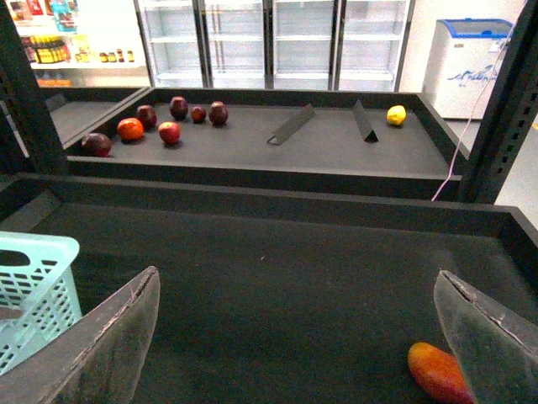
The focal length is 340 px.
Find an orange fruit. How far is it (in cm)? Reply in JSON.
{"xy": [130, 128], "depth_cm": 120.2}
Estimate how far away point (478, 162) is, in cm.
73.7
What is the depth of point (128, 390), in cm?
8.1
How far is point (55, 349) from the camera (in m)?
0.070
